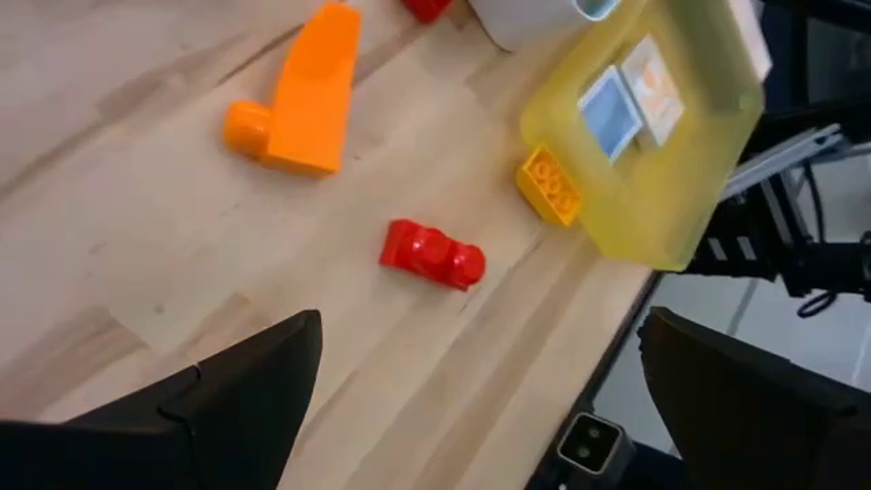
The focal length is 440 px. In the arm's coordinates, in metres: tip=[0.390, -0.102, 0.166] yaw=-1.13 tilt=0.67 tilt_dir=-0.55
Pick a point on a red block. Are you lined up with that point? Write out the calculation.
Red block: at (432, 255)
Going straight down, the gripper lands at: (289, 281)
Error right in the picture ≈ 0.076 m
Error up in the picture ≈ 0.016 m
Picture right, in the arm's axes = (cos(yaw), sin(yaw)) = (cos(-1.13), sin(-1.13)) = (0.427, -0.904)
Picture up, in the arm's axes = (-sin(yaw), cos(yaw)) = (0.904, 0.427)
Move = error right × picture right + error up × picture up = 0.076 × (0.427, -0.904) + 0.016 × (0.904, 0.427) = (0.047, -0.062) m
New position = tip + move = (0.390, -0.102) + (0.047, -0.062) = (0.437, -0.164) m
Length of the move = √(0.047² + (-0.062)²) = 0.078 m
Lined up (within 0.02 m)? 0.078 ≥ 0.02, so no
